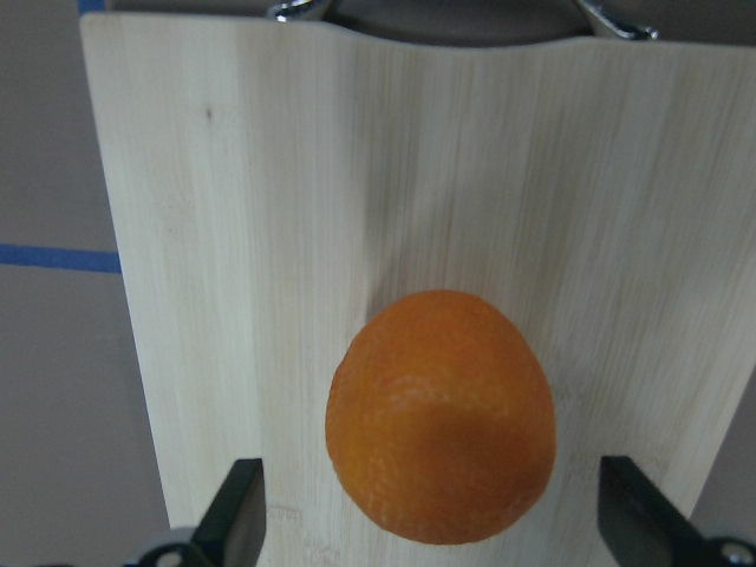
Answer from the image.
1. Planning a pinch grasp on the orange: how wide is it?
Something like 72 millimetres.
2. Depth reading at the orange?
Its depth is about 149 millimetres.
